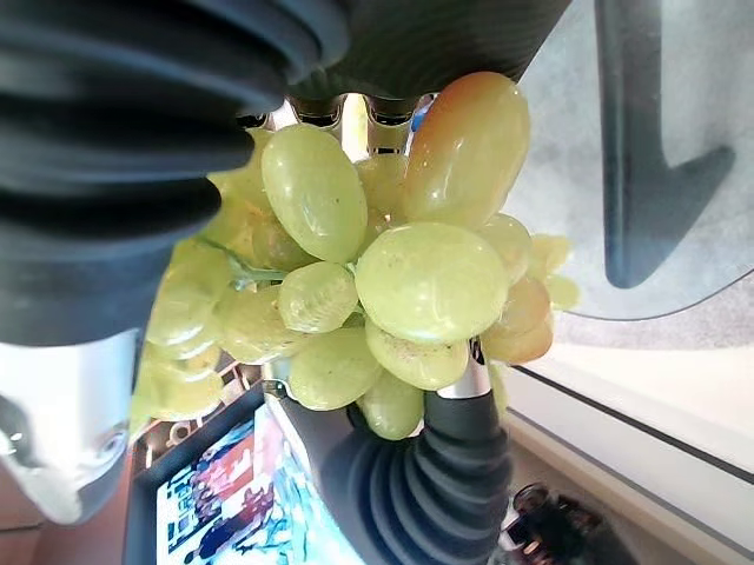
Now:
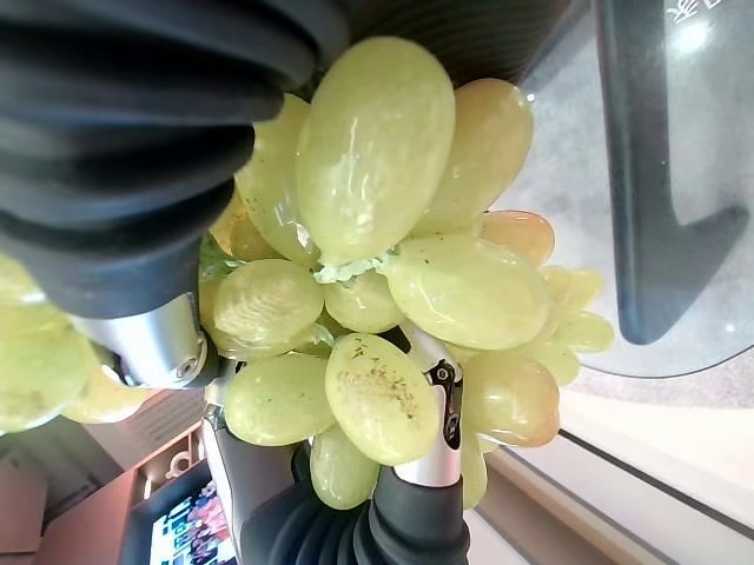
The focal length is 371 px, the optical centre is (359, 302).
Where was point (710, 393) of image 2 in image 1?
[687, 336]
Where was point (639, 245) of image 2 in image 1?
[626, 189]
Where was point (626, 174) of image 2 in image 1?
[616, 116]
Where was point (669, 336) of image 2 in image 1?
[652, 280]
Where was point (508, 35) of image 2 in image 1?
on the gripper
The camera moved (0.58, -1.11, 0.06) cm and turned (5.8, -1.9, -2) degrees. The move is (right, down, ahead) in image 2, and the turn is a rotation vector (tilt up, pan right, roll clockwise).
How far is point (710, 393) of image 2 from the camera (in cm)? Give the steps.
In image 1: (687, 336)
Lens distortion: small
Without the rotation = (687, 336) rotated by (-5.8, 1.9, 2) degrees = (713, 388)
Parallax in y = 388 − 393 = -5 px, too small to triangulate
Depth by eye ≈ 93.2 cm
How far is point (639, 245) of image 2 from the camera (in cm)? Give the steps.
In image 1: (626, 189)
Lens distortion: small
Without the rotation = (626, 189) rotated by (-5.8, 1.9, 2) degrees = (641, 236)
Parallax in y = 236 − 245 = -9 px, too small to triangulate
Depth by eye ≈ 51.8 cm
